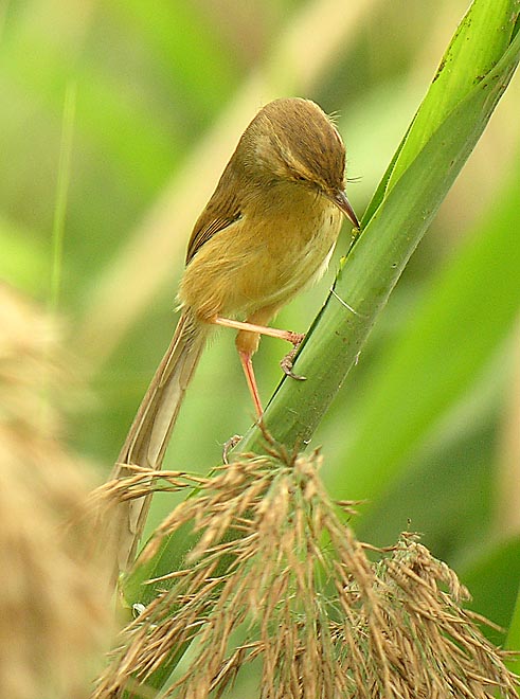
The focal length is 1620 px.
**The bird seen at (245, 269) — depth, in millimetres?**
Its depth is about 371mm.

